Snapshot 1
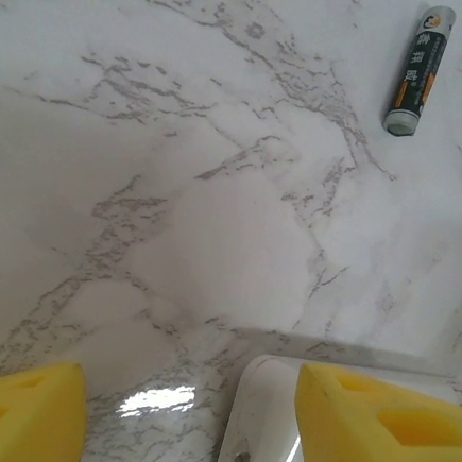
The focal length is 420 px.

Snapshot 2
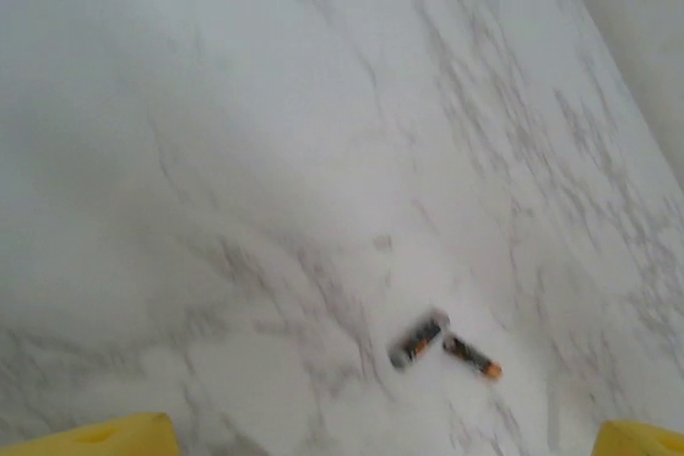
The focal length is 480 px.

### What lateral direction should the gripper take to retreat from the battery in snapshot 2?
Left.

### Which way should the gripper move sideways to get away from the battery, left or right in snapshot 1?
Left.

